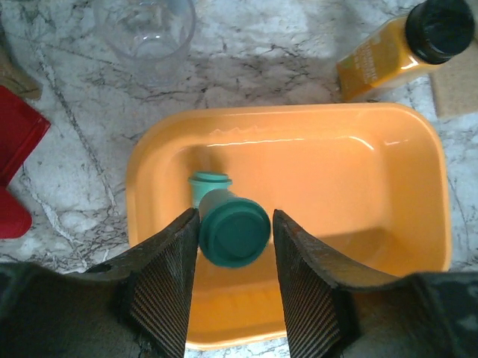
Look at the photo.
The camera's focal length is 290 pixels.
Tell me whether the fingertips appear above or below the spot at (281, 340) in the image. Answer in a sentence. In the image, the fingertips are above the spot at (281, 340).
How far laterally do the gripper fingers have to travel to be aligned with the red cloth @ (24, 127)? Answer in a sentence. I need to move sideways to line up with the red cloth @ (24, 127), and the move is 167 millimeters to the left.
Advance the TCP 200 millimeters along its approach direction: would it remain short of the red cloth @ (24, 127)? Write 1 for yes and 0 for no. 0
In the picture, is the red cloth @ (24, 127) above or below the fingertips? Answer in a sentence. The red cloth @ (24, 127) appears above the fingertips in the picture.
